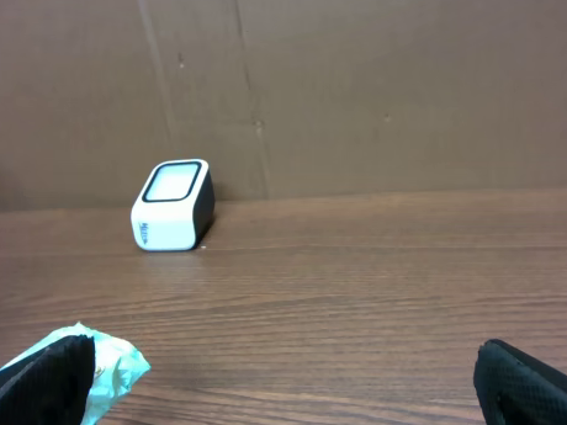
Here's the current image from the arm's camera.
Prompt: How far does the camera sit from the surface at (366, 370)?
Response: 31.8 centimeters

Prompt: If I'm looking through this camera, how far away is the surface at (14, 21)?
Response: 61.3 centimeters

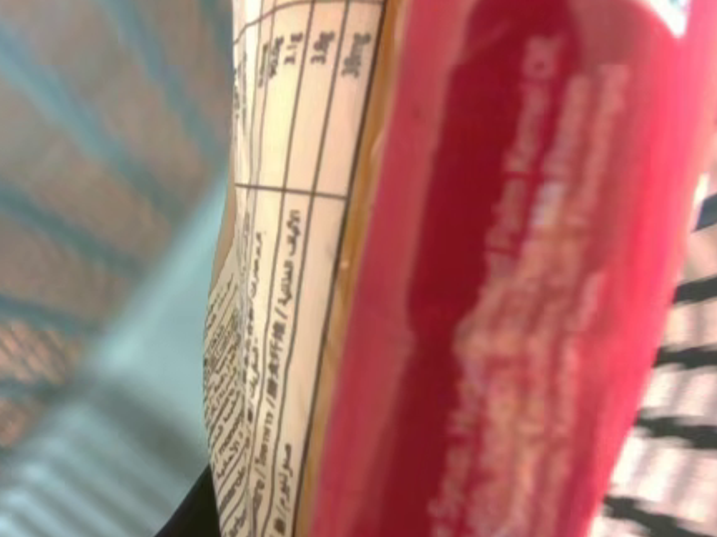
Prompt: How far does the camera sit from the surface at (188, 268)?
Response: 30.4 centimeters

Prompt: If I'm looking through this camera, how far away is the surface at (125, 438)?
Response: 28.9 centimeters

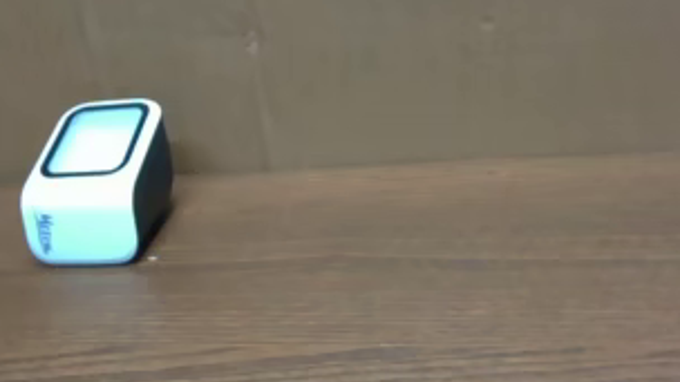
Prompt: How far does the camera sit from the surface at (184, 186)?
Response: 64.3 centimeters

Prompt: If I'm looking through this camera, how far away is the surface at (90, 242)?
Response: 51.8 centimeters

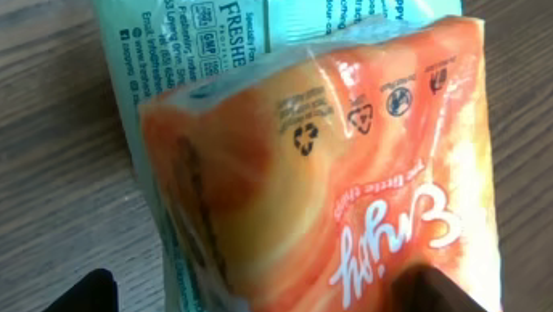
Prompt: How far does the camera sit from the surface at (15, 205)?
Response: 18.4 centimeters

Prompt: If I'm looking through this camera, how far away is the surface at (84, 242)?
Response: 19.6 centimeters

